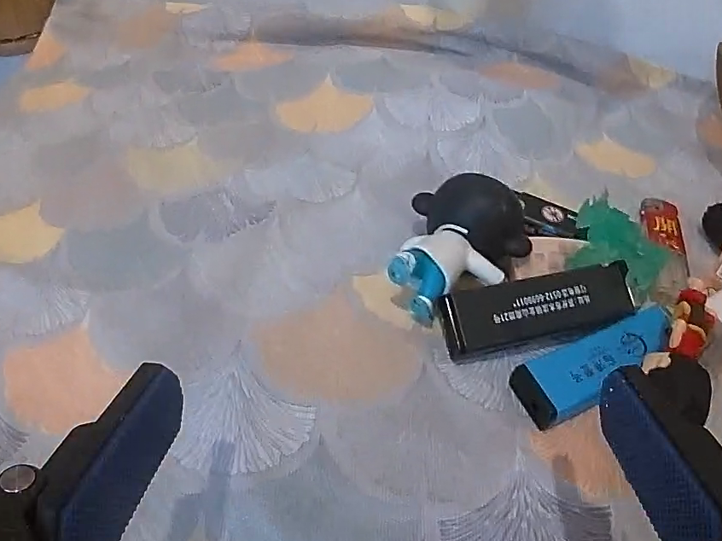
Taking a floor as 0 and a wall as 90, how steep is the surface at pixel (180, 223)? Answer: 0 degrees
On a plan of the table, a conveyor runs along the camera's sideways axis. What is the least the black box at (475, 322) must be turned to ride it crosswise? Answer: 74 degrees
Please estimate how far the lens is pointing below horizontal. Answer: 45 degrees
